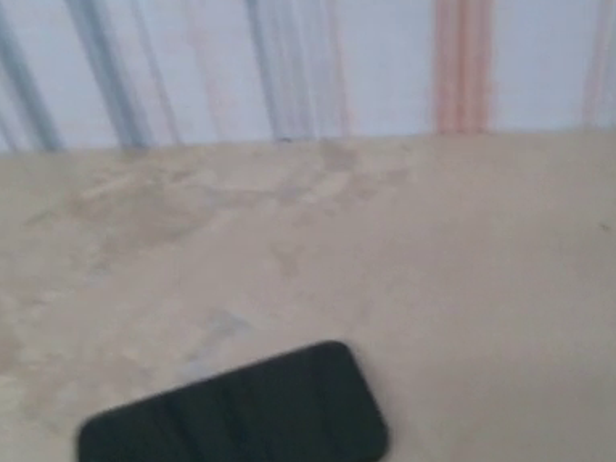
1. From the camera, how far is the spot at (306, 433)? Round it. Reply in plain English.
The camera sees the spot at (306, 433) at a depth of 0.30 m.
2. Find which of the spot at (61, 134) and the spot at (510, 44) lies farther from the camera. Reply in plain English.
Checking the spot at (61, 134) against the spot at (510, 44), the farther from the camera turns out to be the spot at (61, 134).
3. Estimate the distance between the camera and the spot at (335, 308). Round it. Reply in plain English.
Seen from the camera, the spot at (335, 308) lies at a depth of 0.37 m.
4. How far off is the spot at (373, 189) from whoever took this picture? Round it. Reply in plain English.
The distance from the camera to the spot at (373, 189) is 0.45 m.
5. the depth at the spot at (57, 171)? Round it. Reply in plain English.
Measured from the camera, the spot at (57, 171) is 0.54 m away.
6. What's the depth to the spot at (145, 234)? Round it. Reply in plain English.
The depth of the spot at (145, 234) is 0.45 m.
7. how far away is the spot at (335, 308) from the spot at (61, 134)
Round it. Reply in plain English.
The distance of the spot at (61, 134) from the spot at (335, 308) is about 0.32 m.
